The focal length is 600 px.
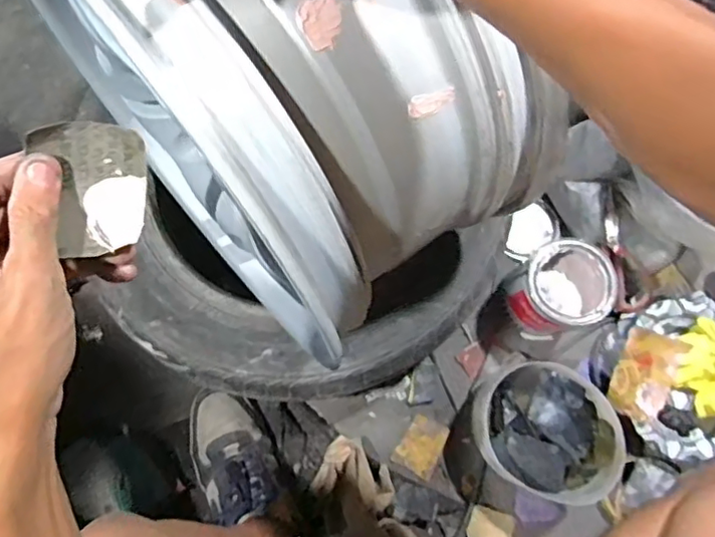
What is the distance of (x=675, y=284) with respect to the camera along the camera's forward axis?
0.860 metres

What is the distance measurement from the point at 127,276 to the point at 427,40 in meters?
0.239

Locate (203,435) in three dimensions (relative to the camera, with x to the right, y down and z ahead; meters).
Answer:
(-0.195, 0.208, 0.756)

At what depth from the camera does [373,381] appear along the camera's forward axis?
686 millimetres

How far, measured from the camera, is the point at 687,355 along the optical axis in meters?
0.788

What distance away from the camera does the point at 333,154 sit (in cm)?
39.0

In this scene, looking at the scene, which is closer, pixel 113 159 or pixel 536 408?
pixel 113 159

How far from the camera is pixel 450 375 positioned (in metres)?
0.834

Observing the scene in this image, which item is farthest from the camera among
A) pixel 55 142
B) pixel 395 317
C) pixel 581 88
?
pixel 395 317

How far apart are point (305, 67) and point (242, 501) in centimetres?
52.0

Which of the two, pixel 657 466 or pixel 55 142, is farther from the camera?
pixel 657 466

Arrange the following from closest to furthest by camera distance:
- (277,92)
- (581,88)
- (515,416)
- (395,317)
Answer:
(581,88) → (277,92) → (395,317) → (515,416)

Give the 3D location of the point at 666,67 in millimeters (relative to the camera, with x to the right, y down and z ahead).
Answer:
(142, -93, 285)

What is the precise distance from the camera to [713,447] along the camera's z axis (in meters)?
0.790

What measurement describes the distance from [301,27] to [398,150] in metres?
0.103

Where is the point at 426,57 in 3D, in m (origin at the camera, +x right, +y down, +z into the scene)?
(0.044, -0.138, 0.392)

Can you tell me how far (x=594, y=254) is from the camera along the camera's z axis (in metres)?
0.750

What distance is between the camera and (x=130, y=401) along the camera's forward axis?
2.710 ft

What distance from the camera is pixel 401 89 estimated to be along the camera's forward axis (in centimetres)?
39.2

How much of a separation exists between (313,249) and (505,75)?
17.8 cm

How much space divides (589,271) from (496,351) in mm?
160

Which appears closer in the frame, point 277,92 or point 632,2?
point 632,2

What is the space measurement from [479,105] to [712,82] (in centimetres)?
16.5
